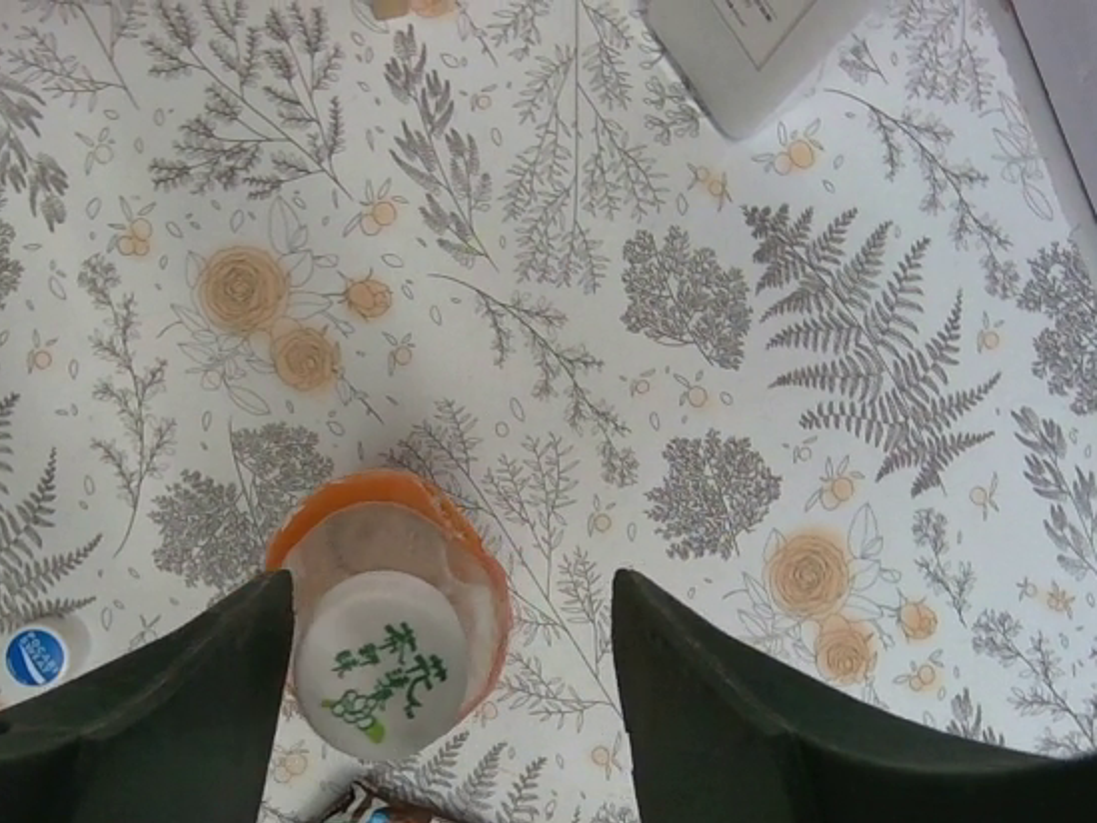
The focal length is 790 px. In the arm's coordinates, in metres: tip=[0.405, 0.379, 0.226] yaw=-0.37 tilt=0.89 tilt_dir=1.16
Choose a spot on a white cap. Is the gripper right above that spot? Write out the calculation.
White cap: pixel (380, 658)
Going straight down, the gripper lands at: (451, 589)
Error right in the image ≈ -0.012 m
Error up in the image ≈ -0.009 m
Image right, in the arm's axes = (cos(yaw), sin(yaw)) = (cos(-0.37), sin(-0.37)) = (0.932, -0.362)
Image up, in the arm's axes = (-sin(yaw), cos(yaw)) = (0.362, 0.932)
Move = error right · image right + error up · image up = -0.012 · (0.932, -0.362) + (-0.009) · (0.362, 0.932) = (-0.014, -0.004) m
Goal = tip + move = (0.405, 0.379) + (-0.014, -0.004) = (0.391, 0.375) m
Length of the move = √((-0.014)² + (-0.004)²) = 0.015 m
Lined up (within 0.02 m)? 0.015 < 0.02, so yes
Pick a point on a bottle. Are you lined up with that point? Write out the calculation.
Bottle: pixel (402, 598)
Going straight down, the gripper lands at: (451, 589)
Error right in the image ≈ -0.009 m
Error up in the image ≈ 0.001 m
Image right, in the arm's axes = (cos(yaw), sin(yaw)) = (cos(-0.37), sin(-0.37)) = (0.932, -0.362)
Image up, in the arm's axes = (-sin(yaw), cos(yaw)) = (0.362, 0.932)
Move = error right · image right + error up · image up = -0.009 · (0.932, -0.362) + 0.001 · (0.362, 0.932) = (-0.008, 0.004) m
Goal = tip + move = (0.405, 0.379) + (-0.008, 0.004) = (0.397, 0.383) m
Length of the move = √((-0.008)² + 0.004²) = 0.009 m
Lined up (within 0.02 m)? 0.009 < 0.02, so yes
